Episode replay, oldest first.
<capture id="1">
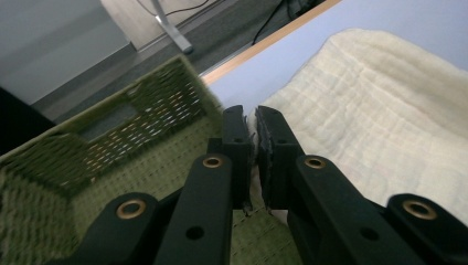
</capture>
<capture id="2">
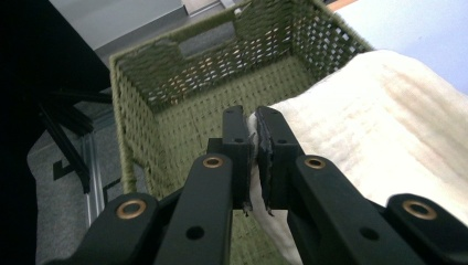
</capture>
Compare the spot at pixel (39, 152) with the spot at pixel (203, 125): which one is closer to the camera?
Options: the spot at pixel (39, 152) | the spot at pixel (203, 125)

the spot at pixel (203, 125)

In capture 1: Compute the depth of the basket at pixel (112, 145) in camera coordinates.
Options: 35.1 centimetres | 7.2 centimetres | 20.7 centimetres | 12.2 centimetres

35.1 centimetres

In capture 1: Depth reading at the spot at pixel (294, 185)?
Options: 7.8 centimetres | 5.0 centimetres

7.8 centimetres

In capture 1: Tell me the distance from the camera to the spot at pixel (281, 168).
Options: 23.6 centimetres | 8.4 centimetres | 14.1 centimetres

8.4 centimetres

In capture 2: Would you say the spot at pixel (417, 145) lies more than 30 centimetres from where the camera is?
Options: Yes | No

No

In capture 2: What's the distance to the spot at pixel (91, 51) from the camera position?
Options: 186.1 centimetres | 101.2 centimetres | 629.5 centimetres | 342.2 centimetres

101.2 centimetres

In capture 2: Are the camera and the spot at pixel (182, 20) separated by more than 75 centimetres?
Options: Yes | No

Yes

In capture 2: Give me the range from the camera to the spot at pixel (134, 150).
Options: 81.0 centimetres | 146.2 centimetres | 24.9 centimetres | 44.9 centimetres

24.9 centimetres

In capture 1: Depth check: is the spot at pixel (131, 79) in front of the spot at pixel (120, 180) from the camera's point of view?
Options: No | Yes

No

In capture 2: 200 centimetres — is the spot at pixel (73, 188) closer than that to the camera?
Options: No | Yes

Yes

